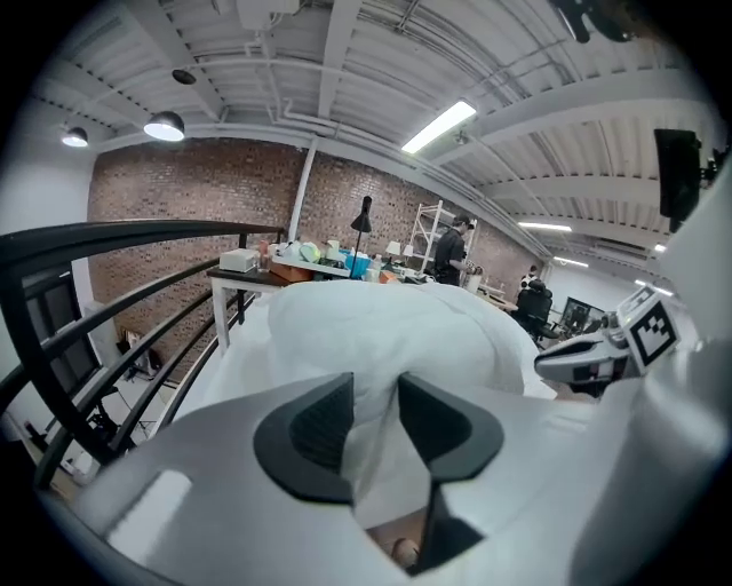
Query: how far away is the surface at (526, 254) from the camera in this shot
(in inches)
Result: Approximately 179.6 in.
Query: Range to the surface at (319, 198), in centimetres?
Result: 259.7 cm from the camera.
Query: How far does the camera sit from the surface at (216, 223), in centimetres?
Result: Roughly 72.2 cm.
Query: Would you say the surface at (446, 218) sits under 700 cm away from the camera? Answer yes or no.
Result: yes
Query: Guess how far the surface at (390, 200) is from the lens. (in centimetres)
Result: Around 294.0 cm.
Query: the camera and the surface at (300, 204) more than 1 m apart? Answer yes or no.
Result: yes
